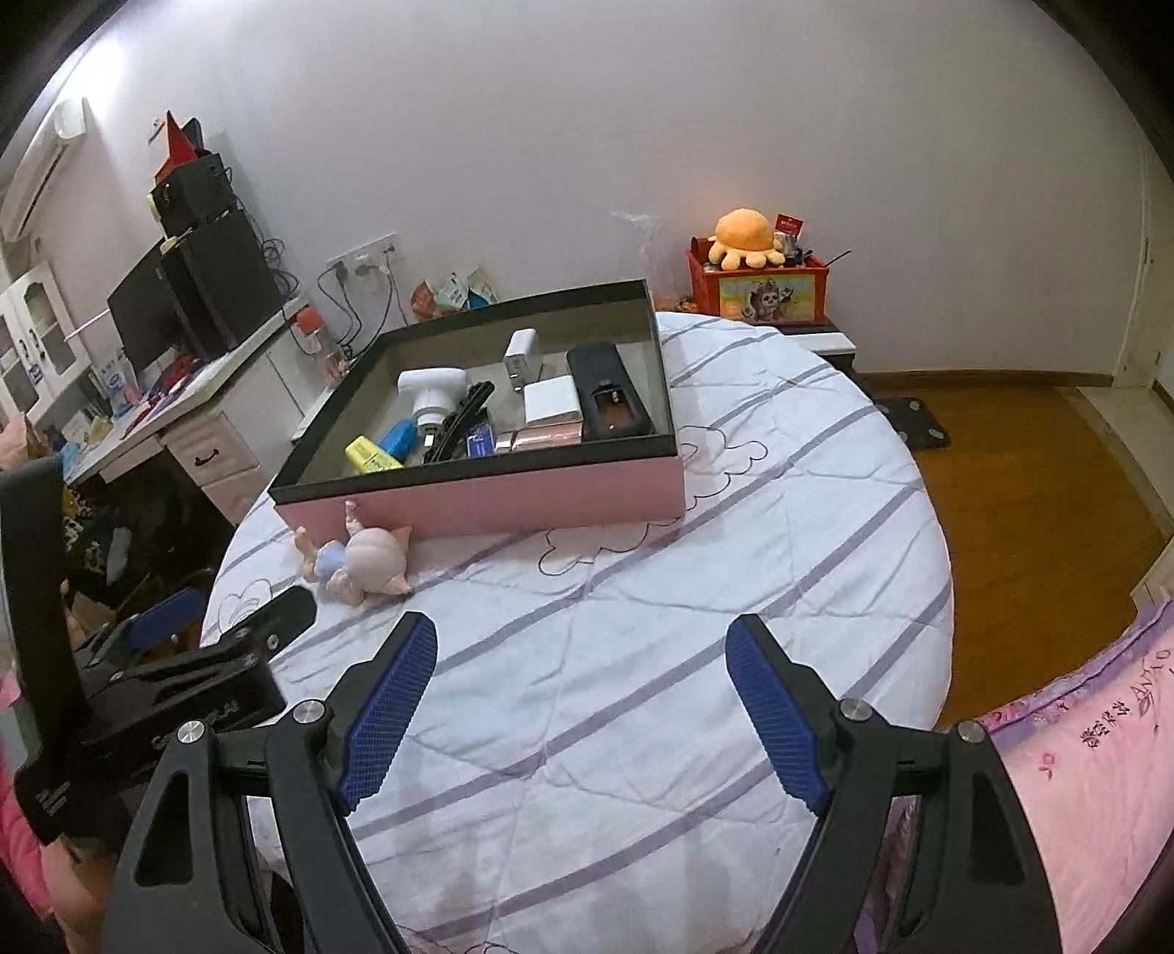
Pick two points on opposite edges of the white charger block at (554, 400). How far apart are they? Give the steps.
True span ≈ 4.0 cm
Edge pixels: (524, 403), (578, 398)
Span in pixels = √((578 - 524)² + (403 - 398)²) = 54 px
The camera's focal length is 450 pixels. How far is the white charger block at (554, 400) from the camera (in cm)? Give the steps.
Depth = focal length × true span / span in pixels = 450 × 4.0 / 54 = 33.3 cm
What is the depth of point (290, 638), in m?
0.144
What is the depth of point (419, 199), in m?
0.974
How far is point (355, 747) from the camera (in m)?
0.066
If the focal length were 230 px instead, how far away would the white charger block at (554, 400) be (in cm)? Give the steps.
Depth = focal length × true span / span in pixels = 230 × 4.0 / 54 = 17.0 cm
